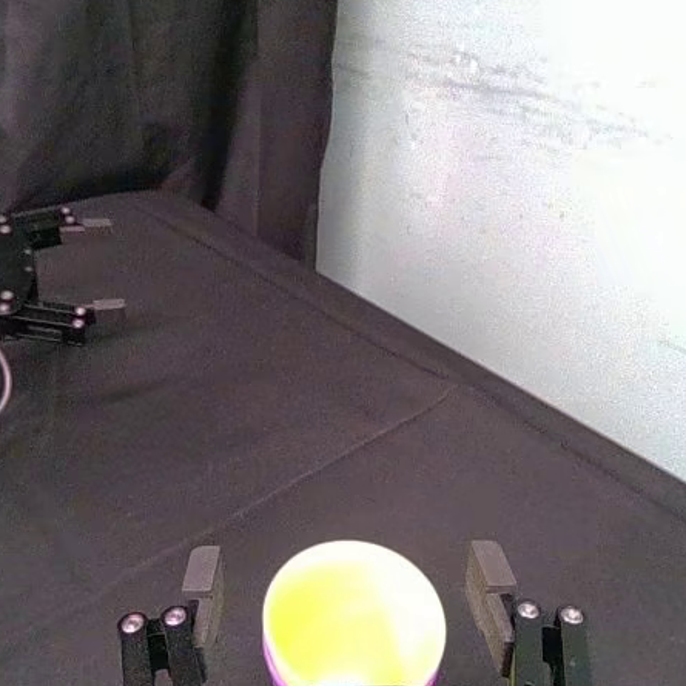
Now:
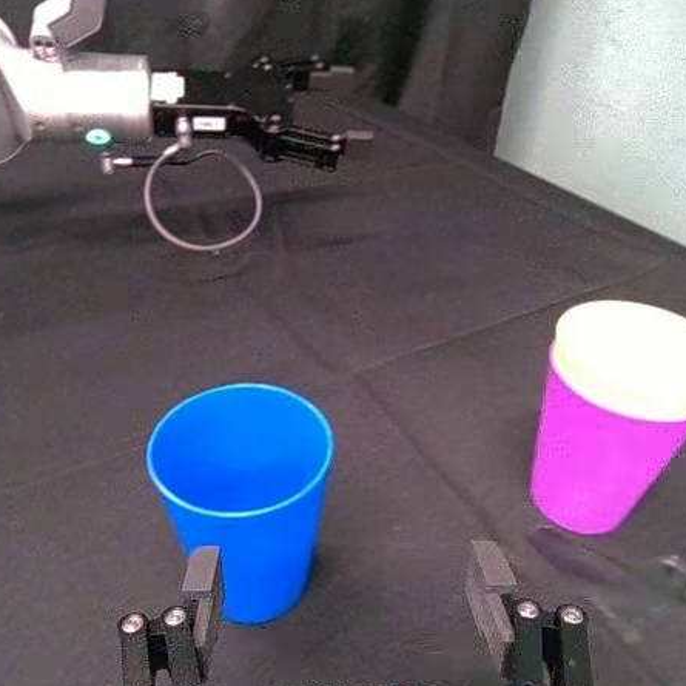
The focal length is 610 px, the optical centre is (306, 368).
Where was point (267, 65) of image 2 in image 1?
[5, 227]
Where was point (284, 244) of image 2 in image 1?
[55, 407]
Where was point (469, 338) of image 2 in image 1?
[248, 517]
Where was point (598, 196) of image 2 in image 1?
[422, 281]
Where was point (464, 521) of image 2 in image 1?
out of view
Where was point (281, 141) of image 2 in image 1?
[15, 320]
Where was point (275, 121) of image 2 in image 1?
[5, 299]
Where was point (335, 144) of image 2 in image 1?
[78, 319]
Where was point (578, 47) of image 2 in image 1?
[385, 141]
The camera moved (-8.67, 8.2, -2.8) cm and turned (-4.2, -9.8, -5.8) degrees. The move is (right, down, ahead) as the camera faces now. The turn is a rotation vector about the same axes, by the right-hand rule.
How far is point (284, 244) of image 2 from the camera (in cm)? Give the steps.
Match in image 1: (55, 407)
Lens distortion: small
With the camera's turn undone = (55, 407) rotated by (4.2, 9.8, 5.8) degrees = (170, 342)
Shift in x = 170 - 284 = -114 px
Pixels from centre = 170 - 306 = -136 px
Depth = (focal length * move right - pixels from centre * move ahead) / shift = (610 * (-8.67) - (-136) * (-2.8)) / (-114) = (-5288.7 - 380.8) / (-114) = -5669.5 / (-114) = 49.7 cm
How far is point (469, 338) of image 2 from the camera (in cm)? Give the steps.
Match in image 1: (248, 517)
Lens distortion: small
With the camera's turn undone = (248, 517) rotated by (4.2, 9.8, 5.8) degrees = (340, 469)
Shift in y = 469 - 338 = 131 px
Pixels from centre = 469 - 368 = 101 px
Depth = (focal length * move down - pixels from centre * move ahead) / shift = (610 * 8.2 - 101 * (-2.8)) / 131 = (5002 - (-282.8)) / 131 = 5284.8 / 131 = 40.3 cm
